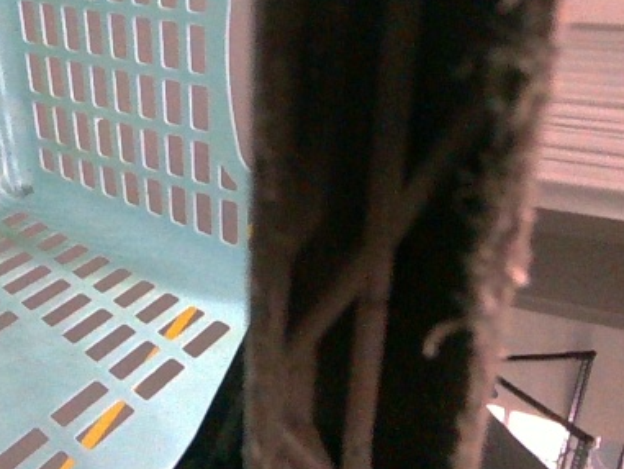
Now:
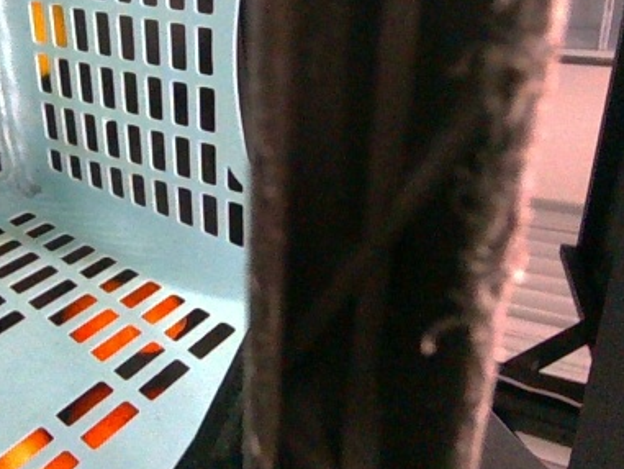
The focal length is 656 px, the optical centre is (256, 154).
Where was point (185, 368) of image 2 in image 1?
[181, 367]
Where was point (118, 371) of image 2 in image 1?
[113, 371]
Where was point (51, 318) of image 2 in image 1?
[45, 319]
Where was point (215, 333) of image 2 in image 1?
[210, 332]
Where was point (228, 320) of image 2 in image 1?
[223, 318]
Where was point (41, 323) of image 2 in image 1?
[35, 324]
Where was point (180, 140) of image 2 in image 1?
[174, 138]
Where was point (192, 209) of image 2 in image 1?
[185, 207]
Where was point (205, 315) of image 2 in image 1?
[200, 314]
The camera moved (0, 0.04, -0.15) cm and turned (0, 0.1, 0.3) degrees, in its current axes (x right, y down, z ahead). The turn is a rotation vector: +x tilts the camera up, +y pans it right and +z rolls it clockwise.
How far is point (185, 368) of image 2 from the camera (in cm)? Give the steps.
In image 1: (181, 367)
Lens distortion: small
Without the rotation = (181, 367) rotated by (0, -0.1, -0.3) degrees = (181, 367)
Shift in x = 181 - 185 = -4 px, too small to triangulate
Depth: about 26.7 cm
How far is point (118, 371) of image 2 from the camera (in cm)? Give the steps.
In image 1: (113, 371)
Lens distortion: small
Without the rotation = (113, 371) rotated by (0, -0.1, -0.3) degrees = (113, 372)
Shift in x = 113 - 118 = -5 px, too small to triangulate
Depth: about 26.4 cm
